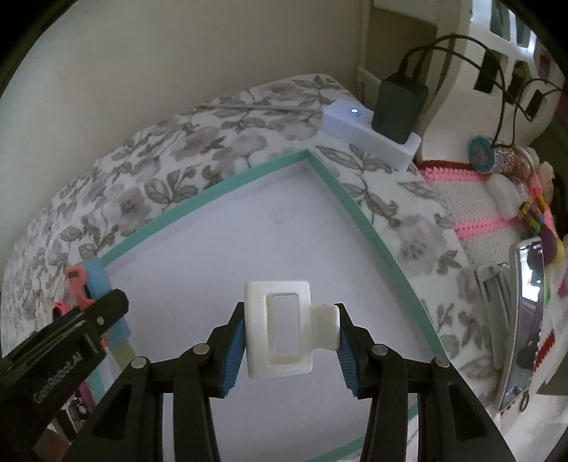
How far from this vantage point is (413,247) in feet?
0.568

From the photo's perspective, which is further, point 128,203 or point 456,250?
point 128,203

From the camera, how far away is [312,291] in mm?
165

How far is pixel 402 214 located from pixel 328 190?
7.5cm

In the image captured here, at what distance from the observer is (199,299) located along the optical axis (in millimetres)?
168

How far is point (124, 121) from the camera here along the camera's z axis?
0.289 m

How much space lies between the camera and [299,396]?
0.134 m

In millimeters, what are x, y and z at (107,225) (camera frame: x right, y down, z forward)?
(-241, -34, 217)

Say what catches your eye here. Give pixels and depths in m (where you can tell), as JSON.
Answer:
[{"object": "rectangular window", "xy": [280, 329]}, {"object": "lit indicator", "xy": [354, 111], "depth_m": 0.207}, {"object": "pink-and-white crocheted mat", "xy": [472, 203], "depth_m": 0.201}]

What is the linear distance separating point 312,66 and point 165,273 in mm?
446

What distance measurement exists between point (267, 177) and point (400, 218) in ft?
0.428

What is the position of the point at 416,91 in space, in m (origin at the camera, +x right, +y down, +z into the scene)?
(0.113, -0.140, 0.129)

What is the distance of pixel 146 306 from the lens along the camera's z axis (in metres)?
0.169

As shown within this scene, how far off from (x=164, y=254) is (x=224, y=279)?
7.1 centimetres

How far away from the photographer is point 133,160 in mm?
261

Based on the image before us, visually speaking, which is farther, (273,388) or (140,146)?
(140,146)

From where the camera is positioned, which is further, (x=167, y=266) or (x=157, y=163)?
(x=157, y=163)

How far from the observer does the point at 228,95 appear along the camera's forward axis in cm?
30.0
